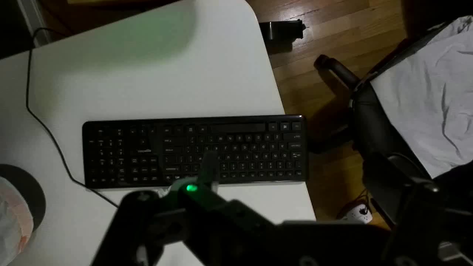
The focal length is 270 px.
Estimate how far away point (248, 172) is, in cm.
55.0
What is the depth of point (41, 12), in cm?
122.4
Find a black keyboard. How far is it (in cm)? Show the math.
Position in the image: (143, 152)
Opposite edges: (83, 155), (306, 147)
Size in the image = sqrt((306 - 83)^2 + (155 - 147)^2) = 223 px
Physical size: about 45.1 cm
Distance from the camera = focal length * physical size / size in the image = 270 * 45.1 / 223 = 54.6 cm
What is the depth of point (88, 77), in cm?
54.4
